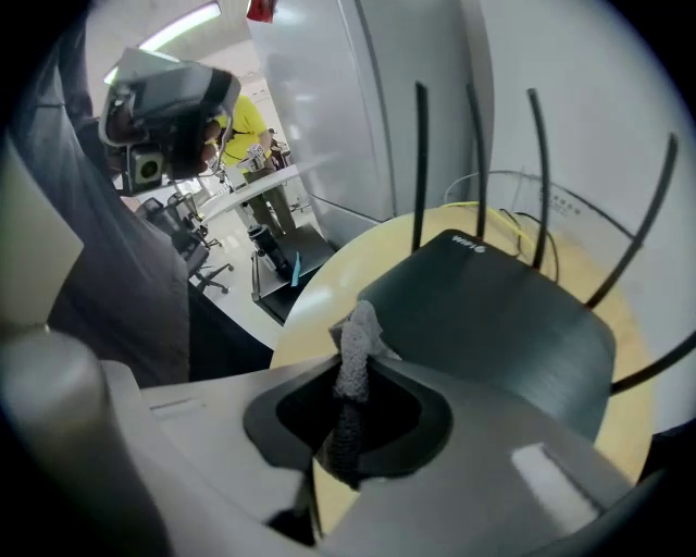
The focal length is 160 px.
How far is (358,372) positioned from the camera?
90mm

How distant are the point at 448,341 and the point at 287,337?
0.177m

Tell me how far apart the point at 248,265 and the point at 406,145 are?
1.913 m

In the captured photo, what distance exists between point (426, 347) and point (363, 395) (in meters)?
0.058

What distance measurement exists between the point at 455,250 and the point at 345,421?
0.192m

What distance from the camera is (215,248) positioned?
2.359m

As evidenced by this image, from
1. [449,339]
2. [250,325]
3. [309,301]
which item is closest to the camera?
[449,339]

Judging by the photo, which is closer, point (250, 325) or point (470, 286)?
point (470, 286)

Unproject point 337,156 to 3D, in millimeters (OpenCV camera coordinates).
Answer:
(-29, -299, 359)

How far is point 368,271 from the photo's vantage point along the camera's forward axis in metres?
0.240

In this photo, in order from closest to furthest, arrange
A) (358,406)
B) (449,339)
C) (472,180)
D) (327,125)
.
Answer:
(358,406) → (449,339) → (327,125) → (472,180)

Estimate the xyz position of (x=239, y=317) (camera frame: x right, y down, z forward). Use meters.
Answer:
(-0.931, 0.362, 1.224)

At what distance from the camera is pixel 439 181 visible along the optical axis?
0.436 metres

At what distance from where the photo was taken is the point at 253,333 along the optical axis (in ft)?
3.588

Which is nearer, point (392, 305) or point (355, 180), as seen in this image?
point (392, 305)

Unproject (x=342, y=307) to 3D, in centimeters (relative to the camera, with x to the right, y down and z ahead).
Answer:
(-0.9, 4.2, 20.7)

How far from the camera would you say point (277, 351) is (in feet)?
0.593

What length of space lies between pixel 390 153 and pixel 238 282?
1807 millimetres

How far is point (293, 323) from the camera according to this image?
0.671ft

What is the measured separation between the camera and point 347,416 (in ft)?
0.264

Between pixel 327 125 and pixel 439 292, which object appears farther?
pixel 327 125

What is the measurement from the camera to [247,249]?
6.534ft

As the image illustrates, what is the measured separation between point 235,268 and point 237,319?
0.825 m
